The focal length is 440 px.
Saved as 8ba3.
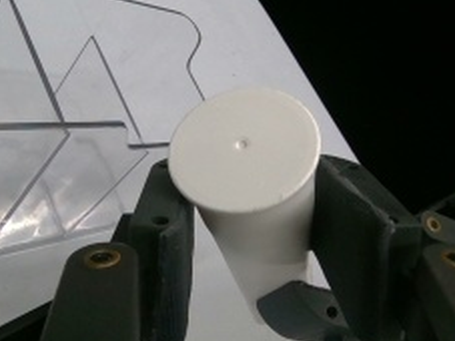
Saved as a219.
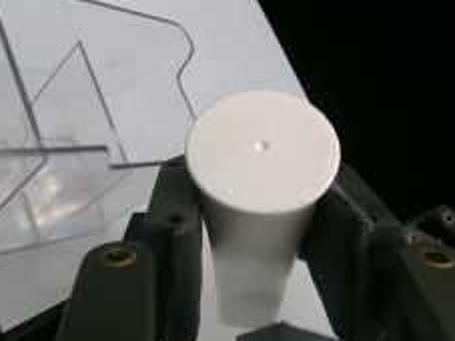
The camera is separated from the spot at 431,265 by 7 cm.
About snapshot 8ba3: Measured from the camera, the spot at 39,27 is 17 cm away.
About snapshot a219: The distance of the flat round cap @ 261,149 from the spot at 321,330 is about 29 cm.
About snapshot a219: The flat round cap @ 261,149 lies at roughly 9 cm from the camera.
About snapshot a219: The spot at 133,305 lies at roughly 6 cm from the camera.
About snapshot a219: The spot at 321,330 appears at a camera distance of 34 cm.
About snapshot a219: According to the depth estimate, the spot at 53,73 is 18 cm from the camera.
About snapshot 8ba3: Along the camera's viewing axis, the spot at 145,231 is 8 cm out.
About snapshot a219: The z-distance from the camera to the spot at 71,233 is 21 cm.
